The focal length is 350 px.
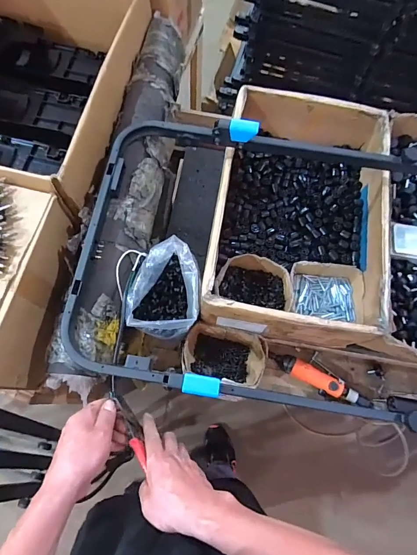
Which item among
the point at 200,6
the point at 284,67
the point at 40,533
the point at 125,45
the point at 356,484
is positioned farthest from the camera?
the point at 284,67

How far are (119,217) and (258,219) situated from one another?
0.36m

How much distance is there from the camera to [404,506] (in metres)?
1.21

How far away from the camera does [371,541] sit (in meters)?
1.22

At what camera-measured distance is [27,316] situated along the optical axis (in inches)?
23.71

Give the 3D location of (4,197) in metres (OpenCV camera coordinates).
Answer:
(-0.355, -0.139, 0.608)

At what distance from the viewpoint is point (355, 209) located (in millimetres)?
834

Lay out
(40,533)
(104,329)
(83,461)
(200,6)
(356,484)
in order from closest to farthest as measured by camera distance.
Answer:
(40,533)
(83,461)
(104,329)
(200,6)
(356,484)

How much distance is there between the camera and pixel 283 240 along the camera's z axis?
84.9 cm

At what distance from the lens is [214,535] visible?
39.9cm

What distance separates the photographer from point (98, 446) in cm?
45.9

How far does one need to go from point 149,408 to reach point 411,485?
954 mm

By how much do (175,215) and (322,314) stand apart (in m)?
0.44

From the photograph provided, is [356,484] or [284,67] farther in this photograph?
[284,67]

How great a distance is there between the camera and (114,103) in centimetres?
76.4

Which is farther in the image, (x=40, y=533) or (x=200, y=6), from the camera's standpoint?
(x=200, y=6)

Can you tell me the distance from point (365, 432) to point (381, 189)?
885 mm

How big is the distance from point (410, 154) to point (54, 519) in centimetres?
81.3

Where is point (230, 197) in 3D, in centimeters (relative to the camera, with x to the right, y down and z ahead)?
(5.6, -20.2, 88.2)

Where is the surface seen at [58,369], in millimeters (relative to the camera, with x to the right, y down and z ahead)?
(-251, 154, 584)

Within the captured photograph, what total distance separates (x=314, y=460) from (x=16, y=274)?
122.3 centimetres

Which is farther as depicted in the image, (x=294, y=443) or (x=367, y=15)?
(x=367, y=15)

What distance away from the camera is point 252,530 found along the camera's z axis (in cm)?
39.8
